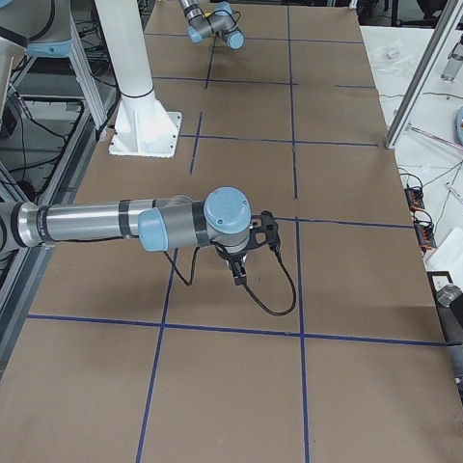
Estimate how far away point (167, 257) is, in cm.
115.0
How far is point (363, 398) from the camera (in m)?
0.912
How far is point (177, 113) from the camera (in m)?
1.551
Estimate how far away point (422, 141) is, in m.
1.627
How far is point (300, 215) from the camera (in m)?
1.251
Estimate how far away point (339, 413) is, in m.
0.895
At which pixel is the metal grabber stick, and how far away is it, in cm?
(436, 138), 163.0 cm
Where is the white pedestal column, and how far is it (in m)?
(142, 126), 1.371 m
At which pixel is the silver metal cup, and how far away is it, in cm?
(448, 293), 110.0 cm
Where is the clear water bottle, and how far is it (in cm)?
(460, 51), 181.1 cm
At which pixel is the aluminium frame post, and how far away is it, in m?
(451, 16), 1.016 m
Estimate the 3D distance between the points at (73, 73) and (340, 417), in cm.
136.7
